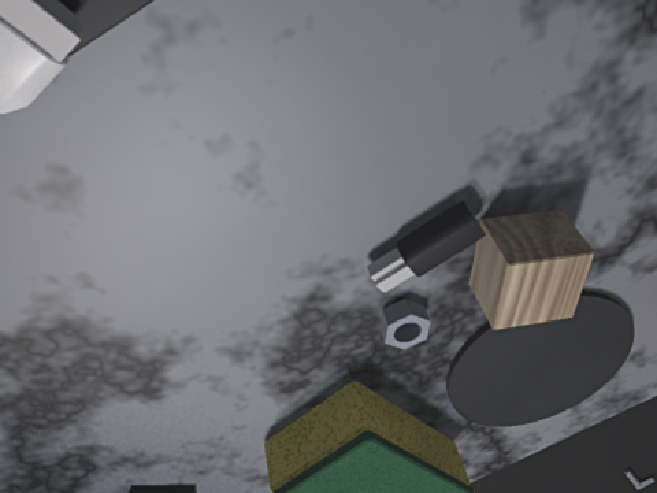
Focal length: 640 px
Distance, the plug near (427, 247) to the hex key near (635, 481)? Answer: 30.6cm
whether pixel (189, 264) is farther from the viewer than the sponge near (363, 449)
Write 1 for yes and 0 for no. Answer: 0
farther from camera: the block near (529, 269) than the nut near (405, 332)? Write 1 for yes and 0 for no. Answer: 0
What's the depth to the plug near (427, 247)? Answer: 24.3cm
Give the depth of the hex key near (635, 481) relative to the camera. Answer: 43.5cm
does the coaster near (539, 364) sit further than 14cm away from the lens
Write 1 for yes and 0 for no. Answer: 1
